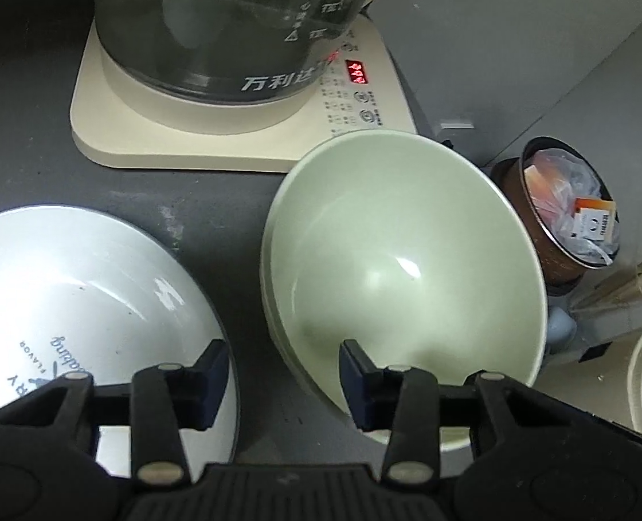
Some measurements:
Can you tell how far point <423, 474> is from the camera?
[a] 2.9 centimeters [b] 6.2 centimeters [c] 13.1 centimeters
b
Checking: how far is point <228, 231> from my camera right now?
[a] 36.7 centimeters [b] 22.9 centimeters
b
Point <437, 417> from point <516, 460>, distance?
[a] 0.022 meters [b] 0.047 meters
a
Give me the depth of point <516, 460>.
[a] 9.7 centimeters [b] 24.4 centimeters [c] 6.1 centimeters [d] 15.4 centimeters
c
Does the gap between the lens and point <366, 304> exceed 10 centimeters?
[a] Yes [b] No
a
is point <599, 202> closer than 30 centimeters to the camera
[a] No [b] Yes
a
